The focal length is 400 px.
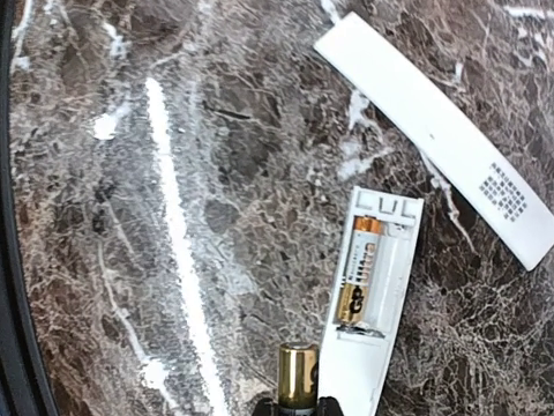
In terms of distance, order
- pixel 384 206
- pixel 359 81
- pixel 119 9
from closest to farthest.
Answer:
pixel 384 206 < pixel 359 81 < pixel 119 9

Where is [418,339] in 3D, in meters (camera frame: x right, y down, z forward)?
(0.066, 0.061, 0.169)

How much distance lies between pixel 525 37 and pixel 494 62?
2.8cm

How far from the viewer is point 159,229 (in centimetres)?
18.9

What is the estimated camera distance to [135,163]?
0.632 feet

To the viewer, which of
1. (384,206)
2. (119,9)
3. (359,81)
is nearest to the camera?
(384,206)

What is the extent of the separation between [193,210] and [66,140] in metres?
0.09

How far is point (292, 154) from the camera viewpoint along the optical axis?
7.17 inches

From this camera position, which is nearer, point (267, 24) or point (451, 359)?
point (451, 359)

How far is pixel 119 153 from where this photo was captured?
7.66 inches

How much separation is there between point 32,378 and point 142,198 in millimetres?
137

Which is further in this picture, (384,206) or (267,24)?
(267,24)

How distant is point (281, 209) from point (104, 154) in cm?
9.9

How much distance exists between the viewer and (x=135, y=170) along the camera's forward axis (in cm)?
19.3

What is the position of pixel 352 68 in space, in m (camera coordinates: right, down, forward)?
(0.035, -0.066, 0.177)

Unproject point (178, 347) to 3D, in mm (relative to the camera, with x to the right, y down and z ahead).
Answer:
(-49, 69, 185)

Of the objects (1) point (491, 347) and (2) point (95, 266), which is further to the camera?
(2) point (95, 266)

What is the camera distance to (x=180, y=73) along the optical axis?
7.57 inches

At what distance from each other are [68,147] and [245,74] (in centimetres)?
10.6

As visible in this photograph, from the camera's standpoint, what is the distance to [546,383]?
0.518 feet

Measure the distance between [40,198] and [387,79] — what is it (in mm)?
197

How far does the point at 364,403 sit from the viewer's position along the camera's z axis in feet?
0.49

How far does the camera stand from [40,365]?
19.6 centimetres
